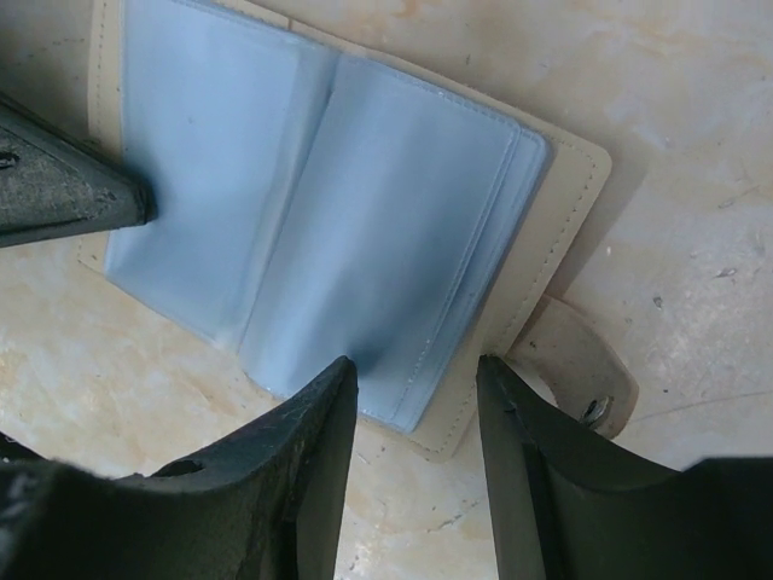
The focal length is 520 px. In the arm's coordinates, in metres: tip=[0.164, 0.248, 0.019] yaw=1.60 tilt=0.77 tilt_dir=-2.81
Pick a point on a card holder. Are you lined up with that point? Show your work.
Card holder: pixel (344, 181)
Going straight down, the gripper lands at: (423, 361)
Offset right in the picture ≈ -0.021 m
Offset up in the picture ≈ 0.051 m
Picture right, in the arm's axes = (cos(yaw), sin(yaw)) = (cos(1.60), sin(1.60)) = (-0.029, 1.000)
Picture up, in the arm's axes = (-sin(yaw), cos(yaw)) = (-1.000, -0.029)
Move = offset right × picture right + offset up × picture up = -0.021 × (-0.029, 1.000) + 0.051 × (-1.000, -0.029) = (-0.050, -0.022) m
Goal = tip + move = (0.164, 0.248) + (-0.050, -0.022) = (0.114, 0.226) m
Length of the move = √((-0.050)² + (-0.022)²) = 0.055 m
Lined up (within 0.02 m)? 0.055 ≥ 0.02, so no
